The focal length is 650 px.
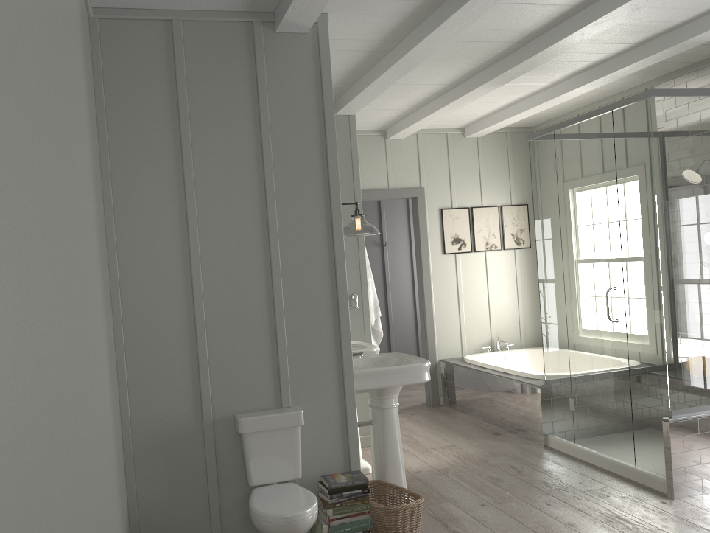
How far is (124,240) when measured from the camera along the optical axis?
120 inches

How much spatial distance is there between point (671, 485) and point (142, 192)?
3.36 metres

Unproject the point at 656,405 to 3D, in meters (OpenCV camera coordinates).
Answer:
(1.79, 0.83, 4.02)

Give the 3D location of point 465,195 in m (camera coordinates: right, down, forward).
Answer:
(1.12, -0.72, 6.76)

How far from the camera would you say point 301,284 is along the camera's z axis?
131 inches

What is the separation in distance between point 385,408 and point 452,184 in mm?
3425

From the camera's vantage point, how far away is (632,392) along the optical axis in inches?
165

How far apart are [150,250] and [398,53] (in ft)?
6.40

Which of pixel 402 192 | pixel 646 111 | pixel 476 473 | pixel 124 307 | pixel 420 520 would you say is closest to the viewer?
pixel 124 307

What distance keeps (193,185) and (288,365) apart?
1.02m

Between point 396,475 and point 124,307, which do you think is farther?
point 396,475

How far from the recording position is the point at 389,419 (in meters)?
3.83

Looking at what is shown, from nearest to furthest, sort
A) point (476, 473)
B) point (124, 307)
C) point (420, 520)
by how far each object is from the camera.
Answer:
point (124, 307) < point (420, 520) < point (476, 473)

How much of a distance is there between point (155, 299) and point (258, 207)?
68cm

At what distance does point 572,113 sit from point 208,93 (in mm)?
4300

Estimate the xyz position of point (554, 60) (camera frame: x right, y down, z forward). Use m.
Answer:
(1.37, -1.42, 4.63)

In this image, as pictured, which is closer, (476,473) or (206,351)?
(206,351)

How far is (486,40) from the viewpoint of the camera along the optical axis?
160 inches

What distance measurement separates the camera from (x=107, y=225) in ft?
9.90

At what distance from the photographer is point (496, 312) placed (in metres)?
6.84

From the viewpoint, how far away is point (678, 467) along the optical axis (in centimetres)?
388

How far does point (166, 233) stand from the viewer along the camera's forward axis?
122 inches
